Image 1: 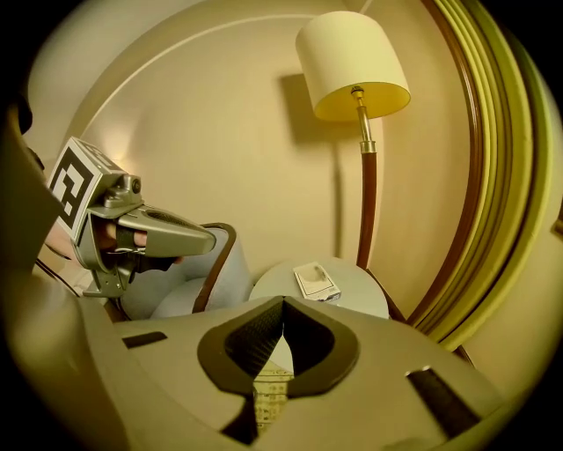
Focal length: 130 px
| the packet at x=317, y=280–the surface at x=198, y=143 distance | 97 cm. |
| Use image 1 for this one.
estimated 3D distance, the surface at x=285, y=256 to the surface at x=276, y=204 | 40 cm. |
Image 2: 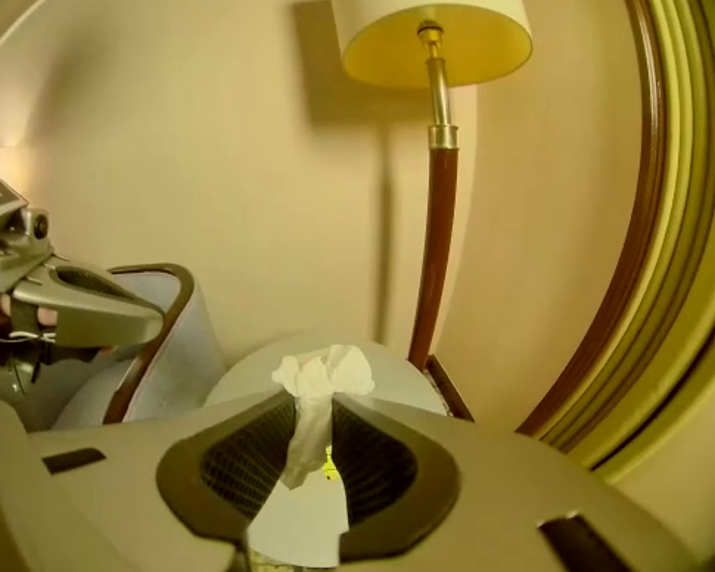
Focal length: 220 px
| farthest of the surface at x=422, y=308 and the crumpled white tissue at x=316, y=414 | The surface at x=422, y=308. |
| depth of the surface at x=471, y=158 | 73 cm. |
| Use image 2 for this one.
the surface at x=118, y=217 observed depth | 50 cm. |
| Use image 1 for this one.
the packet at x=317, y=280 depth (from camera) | 48 cm. |
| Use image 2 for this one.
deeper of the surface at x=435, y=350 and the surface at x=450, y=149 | The surface at x=435, y=350. |
